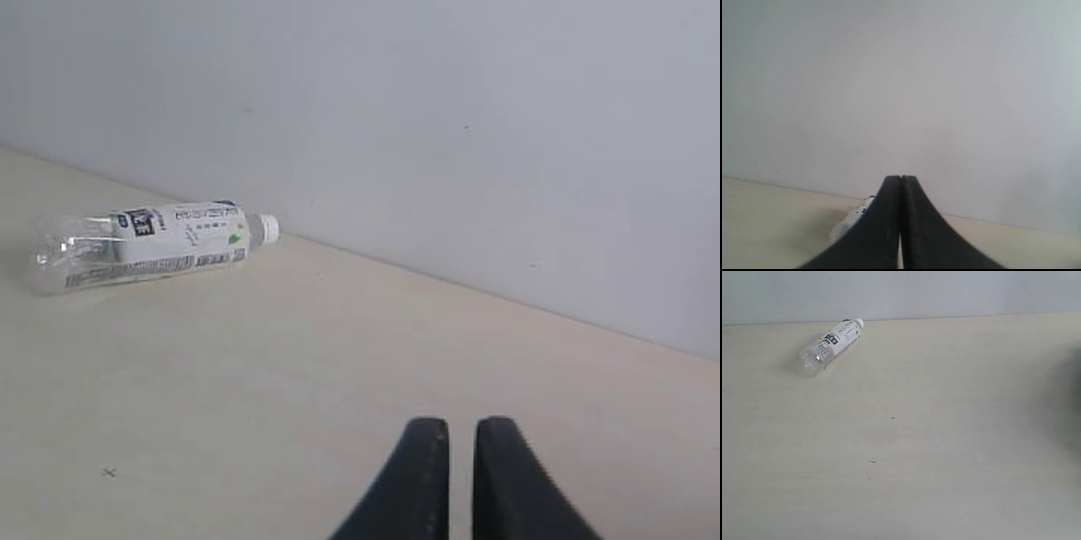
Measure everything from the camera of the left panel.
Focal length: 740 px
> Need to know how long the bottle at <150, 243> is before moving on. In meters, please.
0.224 m
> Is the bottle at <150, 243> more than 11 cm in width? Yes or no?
No
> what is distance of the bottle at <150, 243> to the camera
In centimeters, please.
63.8 cm
